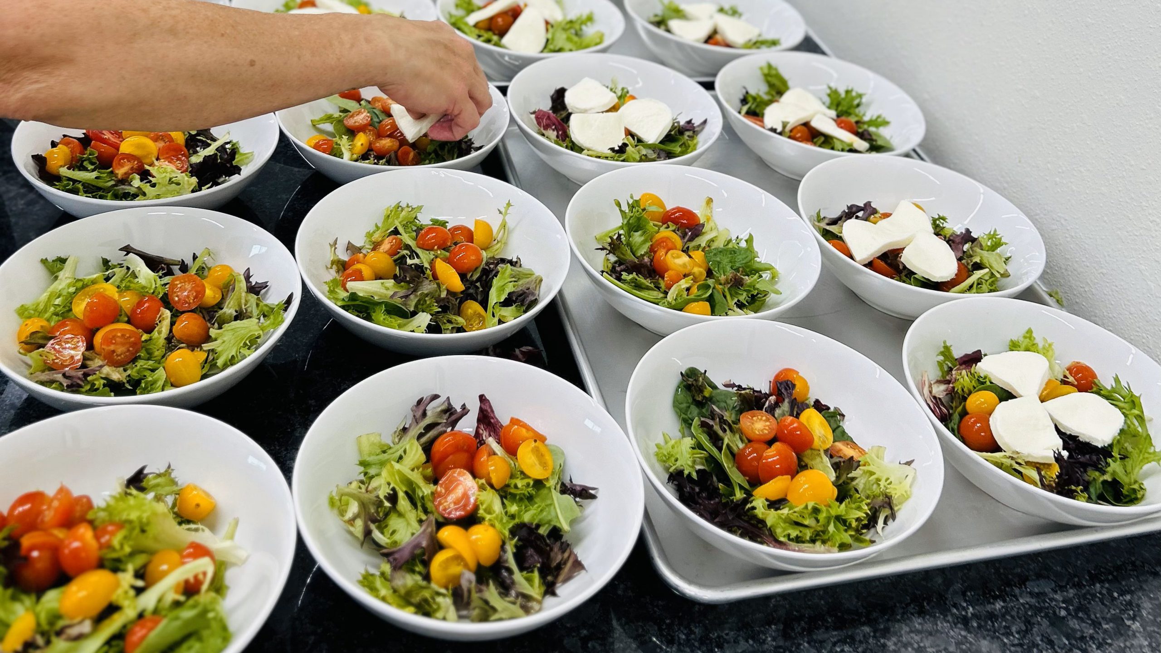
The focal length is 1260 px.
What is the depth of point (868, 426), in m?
1.012
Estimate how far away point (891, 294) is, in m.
1.243
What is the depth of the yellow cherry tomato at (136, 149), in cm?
110.4
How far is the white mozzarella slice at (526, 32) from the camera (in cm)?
141.3
